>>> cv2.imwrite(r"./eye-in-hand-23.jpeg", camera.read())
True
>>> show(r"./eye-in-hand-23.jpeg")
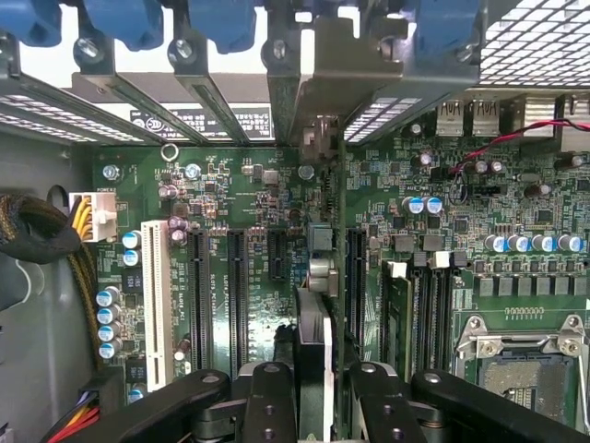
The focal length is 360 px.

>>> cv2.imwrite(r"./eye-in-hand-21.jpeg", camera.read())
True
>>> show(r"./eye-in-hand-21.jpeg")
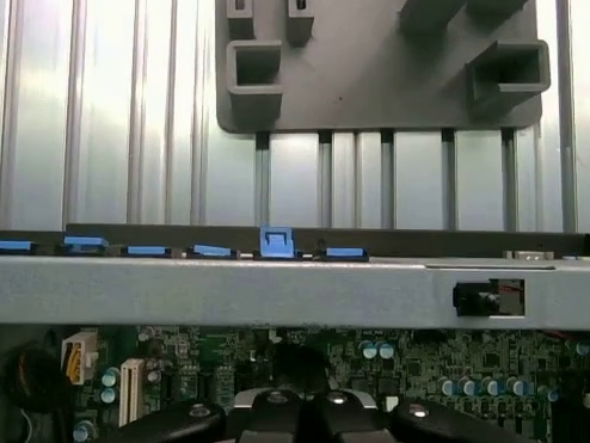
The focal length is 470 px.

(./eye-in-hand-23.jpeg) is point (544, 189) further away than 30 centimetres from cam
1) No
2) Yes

1

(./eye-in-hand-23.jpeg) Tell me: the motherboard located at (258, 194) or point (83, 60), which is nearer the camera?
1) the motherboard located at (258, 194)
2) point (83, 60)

2

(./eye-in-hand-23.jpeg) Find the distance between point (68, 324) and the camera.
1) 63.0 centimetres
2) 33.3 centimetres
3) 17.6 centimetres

3

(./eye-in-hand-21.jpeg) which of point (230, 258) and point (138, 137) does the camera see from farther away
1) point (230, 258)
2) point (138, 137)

2

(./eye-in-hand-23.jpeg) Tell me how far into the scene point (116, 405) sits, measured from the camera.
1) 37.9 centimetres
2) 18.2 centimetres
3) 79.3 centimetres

2

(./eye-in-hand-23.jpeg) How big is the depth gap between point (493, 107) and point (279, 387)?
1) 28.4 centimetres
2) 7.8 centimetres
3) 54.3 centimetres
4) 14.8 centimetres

2

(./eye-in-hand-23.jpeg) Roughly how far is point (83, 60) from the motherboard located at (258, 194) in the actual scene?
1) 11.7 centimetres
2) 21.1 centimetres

1

